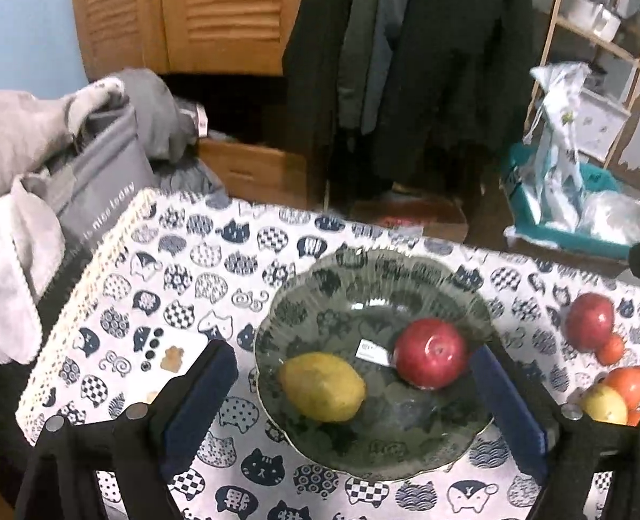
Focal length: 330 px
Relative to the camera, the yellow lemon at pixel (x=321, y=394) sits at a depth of 10 in.
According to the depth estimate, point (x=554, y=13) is 17 in from the camera.
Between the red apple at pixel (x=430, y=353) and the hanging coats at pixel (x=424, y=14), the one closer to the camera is the red apple.
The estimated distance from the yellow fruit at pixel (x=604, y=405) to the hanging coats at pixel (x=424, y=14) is 23 in.
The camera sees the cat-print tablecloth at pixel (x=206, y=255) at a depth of 16 in.
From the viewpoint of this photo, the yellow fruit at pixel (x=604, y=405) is 9 in away.
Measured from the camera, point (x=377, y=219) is 33 in away.
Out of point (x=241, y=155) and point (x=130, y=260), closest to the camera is point (x=130, y=260).
